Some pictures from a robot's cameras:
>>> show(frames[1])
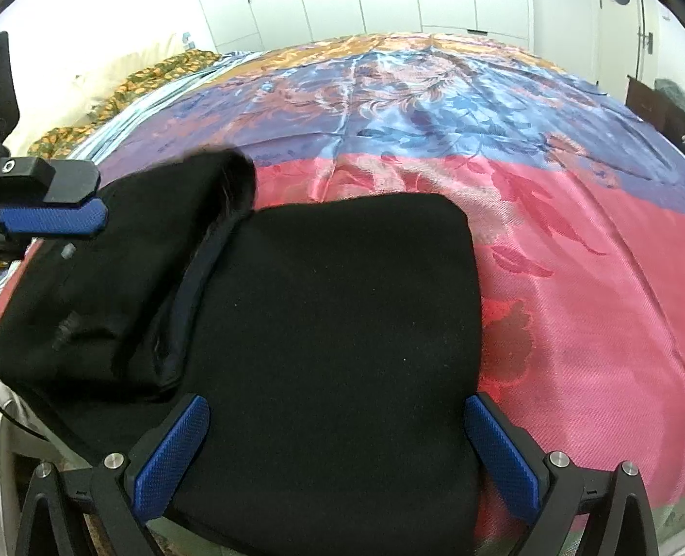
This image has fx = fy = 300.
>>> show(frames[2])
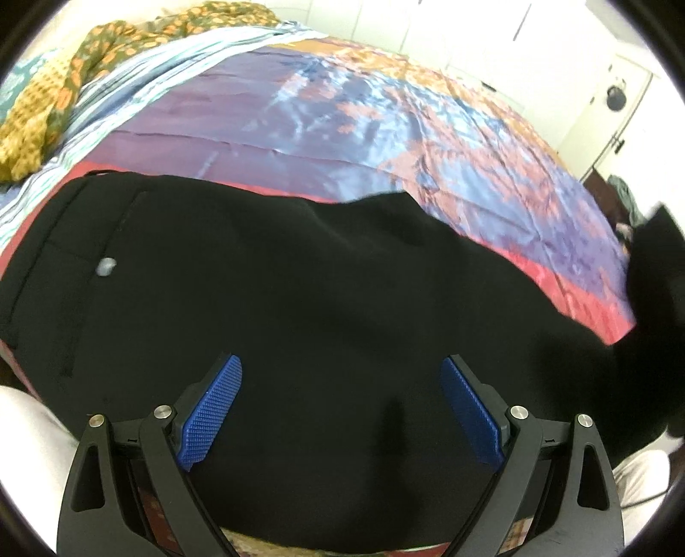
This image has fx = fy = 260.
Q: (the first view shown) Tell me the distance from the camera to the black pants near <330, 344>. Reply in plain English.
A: Somewhere near 11.3 cm.
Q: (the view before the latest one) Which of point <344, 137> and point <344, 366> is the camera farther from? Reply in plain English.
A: That's point <344, 137>.
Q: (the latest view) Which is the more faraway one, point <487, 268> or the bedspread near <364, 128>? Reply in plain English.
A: The bedspread near <364, 128>, it's more distant.
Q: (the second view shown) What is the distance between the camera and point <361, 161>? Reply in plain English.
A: 27.6 cm or so.
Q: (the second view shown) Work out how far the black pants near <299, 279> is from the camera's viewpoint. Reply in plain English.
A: Depth: 14.0 cm.
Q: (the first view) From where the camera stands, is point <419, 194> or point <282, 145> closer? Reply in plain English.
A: That would be point <419, 194>.
